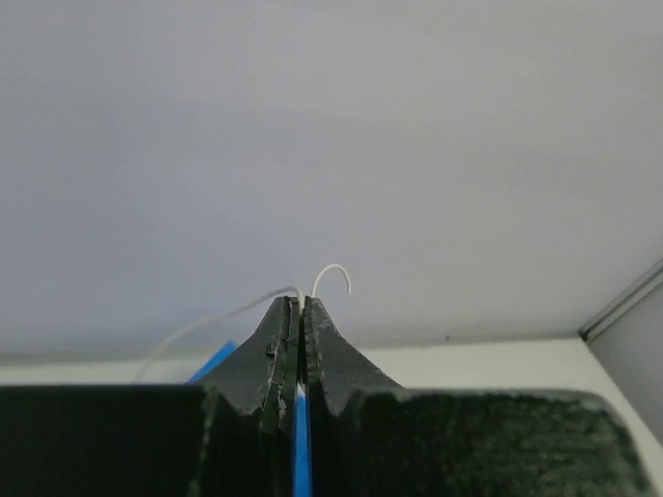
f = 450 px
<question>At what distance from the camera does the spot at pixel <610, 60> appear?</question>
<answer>Roughly 0.508m from the viewpoint.</answer>
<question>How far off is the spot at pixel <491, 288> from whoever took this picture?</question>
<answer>About 0.777m.</answer>
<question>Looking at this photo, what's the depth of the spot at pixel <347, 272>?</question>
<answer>Approximately 0.658m.</answer>
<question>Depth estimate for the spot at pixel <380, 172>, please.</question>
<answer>0.541m.</answer>
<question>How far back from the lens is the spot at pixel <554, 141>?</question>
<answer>The spot at pixel <554, 141> sits about 0.573m away.</answer>
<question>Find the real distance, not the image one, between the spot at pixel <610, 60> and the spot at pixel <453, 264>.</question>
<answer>The distance is about 0.326m.</answer>
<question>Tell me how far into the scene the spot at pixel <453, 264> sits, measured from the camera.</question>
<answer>I'd estimate 0.704m.</answer>
